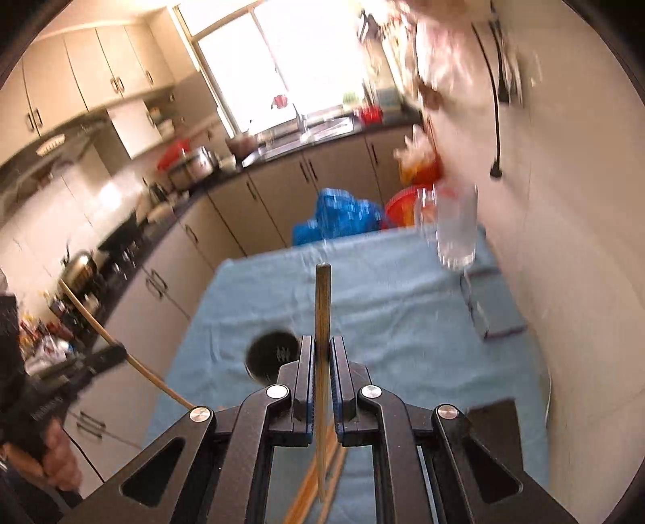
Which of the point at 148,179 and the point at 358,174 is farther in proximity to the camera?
the point at 148,179

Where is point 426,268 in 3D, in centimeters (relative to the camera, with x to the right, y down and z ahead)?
(21.1, -2.0, 45.1)

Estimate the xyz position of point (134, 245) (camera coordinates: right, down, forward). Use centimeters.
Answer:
(-107.0, -19.2, 113.9)

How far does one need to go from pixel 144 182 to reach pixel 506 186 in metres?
2.186

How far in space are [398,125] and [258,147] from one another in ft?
3.559

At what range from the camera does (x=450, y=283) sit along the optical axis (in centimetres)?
40.5

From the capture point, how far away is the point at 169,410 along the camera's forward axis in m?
0.392

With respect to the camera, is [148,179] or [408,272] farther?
[148,179]

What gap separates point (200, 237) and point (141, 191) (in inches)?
29.56

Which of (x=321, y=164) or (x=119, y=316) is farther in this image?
(x=321, y=164)

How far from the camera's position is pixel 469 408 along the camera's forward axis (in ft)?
0.826

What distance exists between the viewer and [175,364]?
484 millimetres

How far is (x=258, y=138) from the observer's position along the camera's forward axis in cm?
173.3

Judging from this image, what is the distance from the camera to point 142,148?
1.179 m

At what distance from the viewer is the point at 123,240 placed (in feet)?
3.517

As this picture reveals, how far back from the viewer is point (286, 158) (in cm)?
131.1

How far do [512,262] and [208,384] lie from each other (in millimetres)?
774

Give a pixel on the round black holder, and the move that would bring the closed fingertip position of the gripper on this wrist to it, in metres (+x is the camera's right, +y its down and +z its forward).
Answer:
(271, 355), offset (-0.068, 0.074, 0.211)
